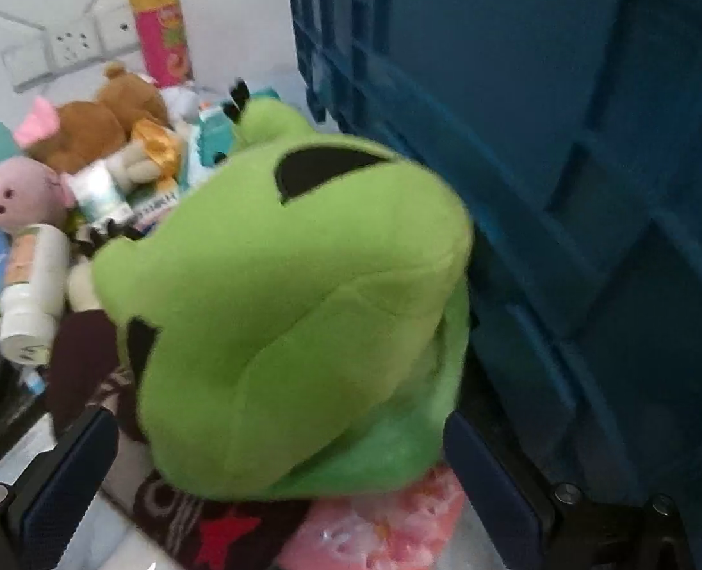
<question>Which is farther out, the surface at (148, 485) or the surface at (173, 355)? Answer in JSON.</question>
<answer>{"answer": "surface at (148, 485)"}</answer>
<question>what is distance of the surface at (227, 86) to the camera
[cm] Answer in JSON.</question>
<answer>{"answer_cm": 55.0}</answer>
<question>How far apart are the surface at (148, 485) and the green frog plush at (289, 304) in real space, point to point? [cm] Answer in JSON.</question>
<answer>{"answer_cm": 10.6}</answer>
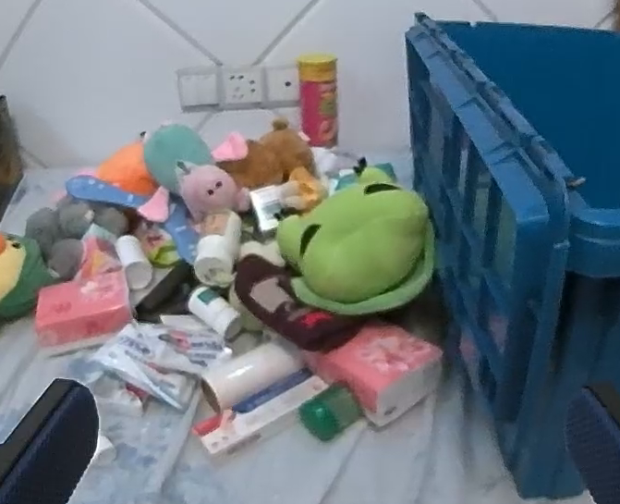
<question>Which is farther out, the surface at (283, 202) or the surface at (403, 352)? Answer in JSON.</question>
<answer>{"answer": "surface at (283, 202)"}</answer>
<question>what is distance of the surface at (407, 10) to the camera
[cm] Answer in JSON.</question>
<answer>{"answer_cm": 96.9}</answer>
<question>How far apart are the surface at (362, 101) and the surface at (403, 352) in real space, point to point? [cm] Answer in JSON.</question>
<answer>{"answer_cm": 66.3}</answer>
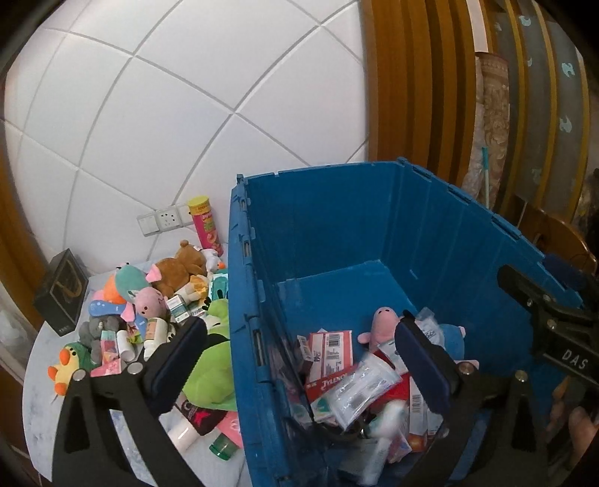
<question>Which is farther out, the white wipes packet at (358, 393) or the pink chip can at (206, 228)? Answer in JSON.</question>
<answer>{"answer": "pink chip can"}</answer>
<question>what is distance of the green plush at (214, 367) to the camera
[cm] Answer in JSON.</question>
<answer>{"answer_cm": 26.6}</answer>
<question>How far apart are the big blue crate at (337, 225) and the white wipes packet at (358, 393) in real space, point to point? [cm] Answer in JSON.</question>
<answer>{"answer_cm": 40.3}</answer>
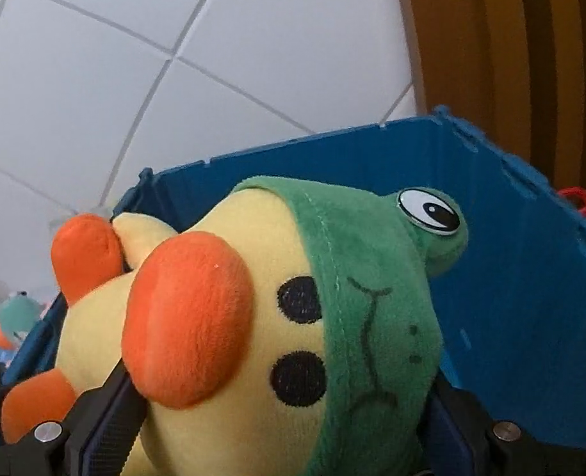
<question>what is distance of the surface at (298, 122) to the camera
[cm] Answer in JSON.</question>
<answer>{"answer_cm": 75.7}</answer>
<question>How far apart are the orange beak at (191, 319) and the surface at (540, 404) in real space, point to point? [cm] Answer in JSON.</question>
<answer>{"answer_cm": 30.6}</answer>
